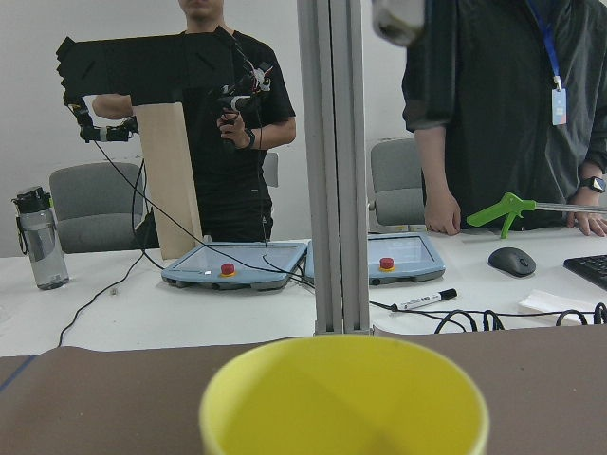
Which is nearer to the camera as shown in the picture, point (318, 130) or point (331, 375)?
point (331, 375)

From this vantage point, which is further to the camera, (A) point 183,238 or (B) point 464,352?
(A) point 183,238

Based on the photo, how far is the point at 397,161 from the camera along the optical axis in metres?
2.23

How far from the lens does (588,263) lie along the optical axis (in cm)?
91.7

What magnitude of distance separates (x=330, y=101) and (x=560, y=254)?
0.83 m

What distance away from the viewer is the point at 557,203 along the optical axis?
1.17 metres

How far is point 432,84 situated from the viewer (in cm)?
116.0

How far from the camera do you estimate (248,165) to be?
1.45 m

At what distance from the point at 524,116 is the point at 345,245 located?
856 millimetres

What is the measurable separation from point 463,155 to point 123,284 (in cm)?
91.2

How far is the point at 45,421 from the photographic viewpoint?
44.8cm

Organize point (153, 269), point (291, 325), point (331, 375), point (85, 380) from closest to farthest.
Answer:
1. point (331, 375)
2. point (85, 380)
3. point (291, 325)
4. point (153, 269)

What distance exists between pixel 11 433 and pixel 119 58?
855mm

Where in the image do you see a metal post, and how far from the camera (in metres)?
(332, 161), 0.460 metres

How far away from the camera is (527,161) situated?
3.709 ft

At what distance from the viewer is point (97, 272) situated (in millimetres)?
1114

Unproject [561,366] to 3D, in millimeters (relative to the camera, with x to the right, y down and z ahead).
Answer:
(278, 147, 473)

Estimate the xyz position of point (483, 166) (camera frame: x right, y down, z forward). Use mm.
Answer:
(467, -166, 1150)
